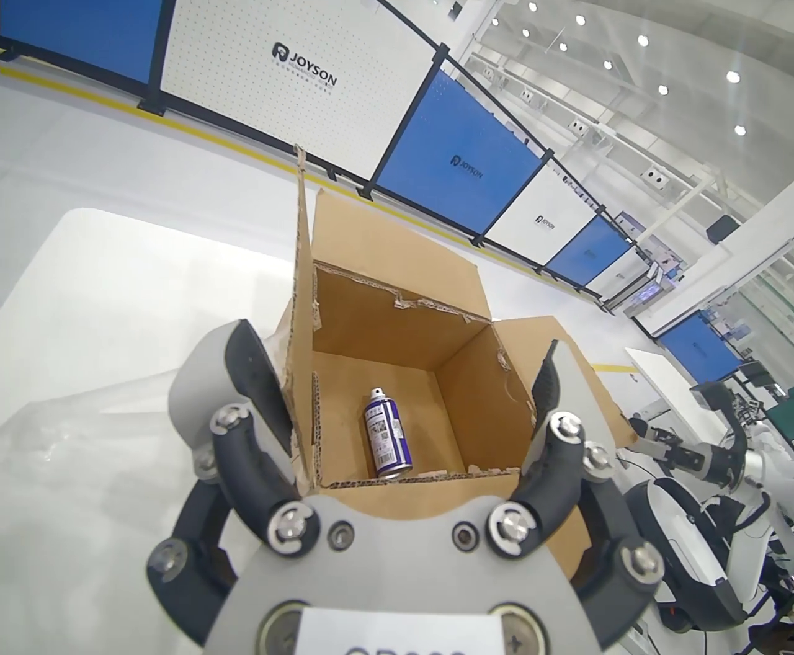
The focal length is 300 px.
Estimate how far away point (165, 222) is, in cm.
125.6
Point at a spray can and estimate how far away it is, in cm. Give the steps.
Position in the image: (381, 417)
Edge pixels: (369, 436), (401, 429)
Span in pixels = √((401 - 369)² + (436 - 429)²) = 33 px
Actual span ≈ 4.2 cm
Distance = focal length × actual span / span in pixels = 300 × 4.2 / 33 = 38.2 cm
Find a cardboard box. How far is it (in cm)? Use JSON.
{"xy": [387, 307], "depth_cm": 39.9}
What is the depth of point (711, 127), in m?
5.276
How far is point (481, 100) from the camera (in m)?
2.213
